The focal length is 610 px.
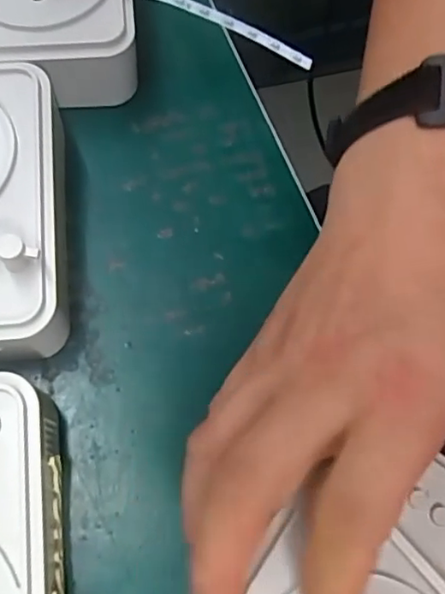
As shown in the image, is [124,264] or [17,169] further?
[124,264]

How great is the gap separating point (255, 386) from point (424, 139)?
0.110 meters

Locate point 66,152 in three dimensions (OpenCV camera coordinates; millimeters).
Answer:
(-77, -71, 291)

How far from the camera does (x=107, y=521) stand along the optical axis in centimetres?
24.4

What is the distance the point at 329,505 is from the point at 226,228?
14.4cm

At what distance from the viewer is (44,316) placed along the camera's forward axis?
22.7 centimetres

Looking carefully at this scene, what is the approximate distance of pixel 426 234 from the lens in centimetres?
20.7

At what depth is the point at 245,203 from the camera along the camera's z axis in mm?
296

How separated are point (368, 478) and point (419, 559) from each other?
4.7cm

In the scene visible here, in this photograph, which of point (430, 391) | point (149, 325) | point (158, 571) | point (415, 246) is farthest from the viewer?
point (149, 325)

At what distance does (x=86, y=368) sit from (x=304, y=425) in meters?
0.111

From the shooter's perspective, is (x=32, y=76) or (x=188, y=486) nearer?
(x=188, y=486)

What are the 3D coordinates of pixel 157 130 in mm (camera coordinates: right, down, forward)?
(-33, -84, 301)

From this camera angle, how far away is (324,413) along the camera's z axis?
190 mm

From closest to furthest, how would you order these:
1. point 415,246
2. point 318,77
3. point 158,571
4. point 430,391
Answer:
point 430,391
point 415,246
point 158,571
point 318,77

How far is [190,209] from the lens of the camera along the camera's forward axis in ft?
0.951

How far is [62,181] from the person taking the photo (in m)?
0.282

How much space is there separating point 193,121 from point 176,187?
3.9 cm

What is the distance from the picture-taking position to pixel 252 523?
189 millimetres

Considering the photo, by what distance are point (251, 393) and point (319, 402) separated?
0.092 feet

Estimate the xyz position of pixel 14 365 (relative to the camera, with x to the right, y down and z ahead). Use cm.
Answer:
(-9.0, 2.9, 25.6)

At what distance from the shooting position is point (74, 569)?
237 millimetres

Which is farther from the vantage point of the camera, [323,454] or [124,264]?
[124,264]
